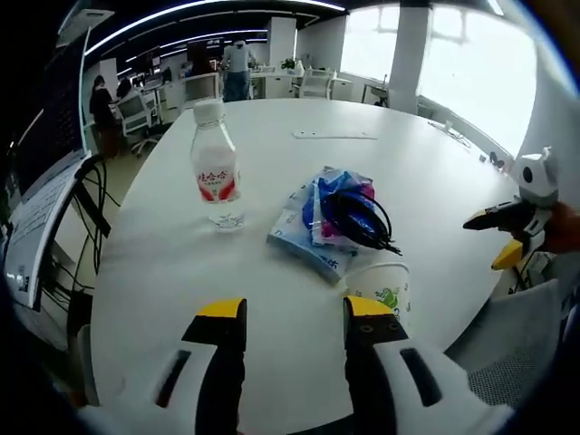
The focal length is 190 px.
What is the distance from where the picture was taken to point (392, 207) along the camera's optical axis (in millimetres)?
325

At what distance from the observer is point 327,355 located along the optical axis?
0.156 meters

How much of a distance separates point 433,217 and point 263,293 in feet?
1.139

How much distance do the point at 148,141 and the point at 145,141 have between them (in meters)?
0.330

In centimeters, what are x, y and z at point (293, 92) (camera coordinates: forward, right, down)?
(271.5, -4.6, -204.9)

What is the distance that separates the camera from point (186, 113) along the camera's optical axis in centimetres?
73.4

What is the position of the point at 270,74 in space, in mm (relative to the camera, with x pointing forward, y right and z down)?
(2453, -409, -2277)

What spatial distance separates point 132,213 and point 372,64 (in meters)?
4.258

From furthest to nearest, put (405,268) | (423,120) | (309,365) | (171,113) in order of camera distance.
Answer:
(171,113) > (423,120) > (405,268) > (309,365)

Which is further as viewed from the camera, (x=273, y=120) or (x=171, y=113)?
(x=171, y=113)

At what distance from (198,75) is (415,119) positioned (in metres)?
2.051

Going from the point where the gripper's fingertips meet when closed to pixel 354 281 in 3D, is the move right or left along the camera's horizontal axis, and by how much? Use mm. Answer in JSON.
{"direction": "right", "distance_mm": 61}

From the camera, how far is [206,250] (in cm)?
23.6

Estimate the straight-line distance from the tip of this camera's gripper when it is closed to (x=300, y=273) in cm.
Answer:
10.3

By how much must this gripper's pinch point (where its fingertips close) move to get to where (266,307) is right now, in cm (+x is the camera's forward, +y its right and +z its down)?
(6.7, -2.9, 5.0)

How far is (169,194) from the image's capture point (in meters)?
0.311

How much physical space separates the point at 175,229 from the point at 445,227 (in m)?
0.490

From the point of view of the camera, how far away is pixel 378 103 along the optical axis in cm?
256.9

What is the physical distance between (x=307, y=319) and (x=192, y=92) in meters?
2.230

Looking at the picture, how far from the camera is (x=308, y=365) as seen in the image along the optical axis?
14.8 cm

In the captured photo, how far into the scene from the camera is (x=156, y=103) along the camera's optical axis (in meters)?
2.244

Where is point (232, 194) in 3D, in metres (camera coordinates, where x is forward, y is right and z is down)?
(0.215, -0.074, -0.025)

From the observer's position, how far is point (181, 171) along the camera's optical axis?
0.366m

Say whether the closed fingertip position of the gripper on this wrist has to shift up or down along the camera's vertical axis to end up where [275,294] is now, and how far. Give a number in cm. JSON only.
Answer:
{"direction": "down", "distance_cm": 3.9}

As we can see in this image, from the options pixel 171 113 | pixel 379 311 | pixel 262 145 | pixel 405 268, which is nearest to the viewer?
pixel 379 311

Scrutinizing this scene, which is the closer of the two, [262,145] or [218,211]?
[218,211]

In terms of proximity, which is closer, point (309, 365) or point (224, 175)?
point (309, 365)
